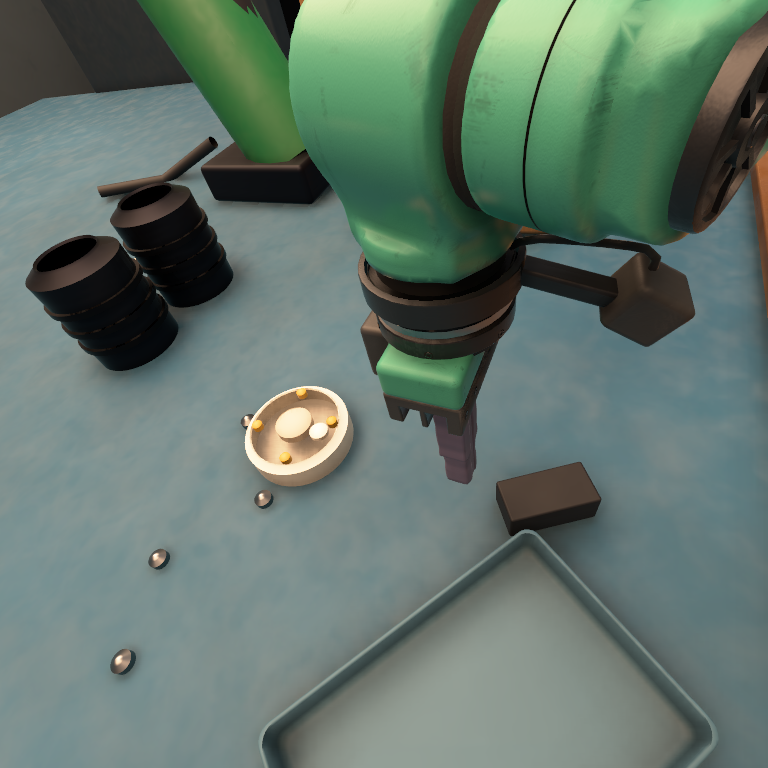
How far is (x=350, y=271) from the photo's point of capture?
61.7 cm

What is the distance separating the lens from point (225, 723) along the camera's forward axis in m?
0.29

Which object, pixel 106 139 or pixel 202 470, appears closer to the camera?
pixel 202 470

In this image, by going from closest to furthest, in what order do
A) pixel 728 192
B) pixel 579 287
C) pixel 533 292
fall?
pixel 728 192 < pixel 579 287 < pixel 533 292

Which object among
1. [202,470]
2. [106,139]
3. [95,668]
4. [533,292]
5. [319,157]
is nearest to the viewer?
[319,157]

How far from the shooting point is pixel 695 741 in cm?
23.9

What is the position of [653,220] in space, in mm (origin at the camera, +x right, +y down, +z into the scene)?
(60, -36, 96)

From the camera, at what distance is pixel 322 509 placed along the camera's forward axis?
0.38 meters

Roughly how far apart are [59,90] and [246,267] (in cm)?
270.6

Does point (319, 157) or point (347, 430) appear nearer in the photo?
point (319, 157)

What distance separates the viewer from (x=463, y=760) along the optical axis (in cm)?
25.5

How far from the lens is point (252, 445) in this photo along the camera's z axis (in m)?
0.41

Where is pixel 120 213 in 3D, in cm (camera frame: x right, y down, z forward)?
(-33.7, -21.8, 55.1)

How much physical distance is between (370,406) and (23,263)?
847mm

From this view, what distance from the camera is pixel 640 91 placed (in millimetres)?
79

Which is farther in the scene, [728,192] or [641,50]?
[728,192]

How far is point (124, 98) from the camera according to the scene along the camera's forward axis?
171.1 cm

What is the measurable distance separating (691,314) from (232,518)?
37.4 cm

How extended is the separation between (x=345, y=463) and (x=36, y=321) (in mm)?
620

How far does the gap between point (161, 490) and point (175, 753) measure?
0.21 meters

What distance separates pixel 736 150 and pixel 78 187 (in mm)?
1392

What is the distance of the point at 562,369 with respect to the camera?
0.43 m

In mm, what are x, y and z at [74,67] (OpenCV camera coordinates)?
(-1727, -1767, 2406)
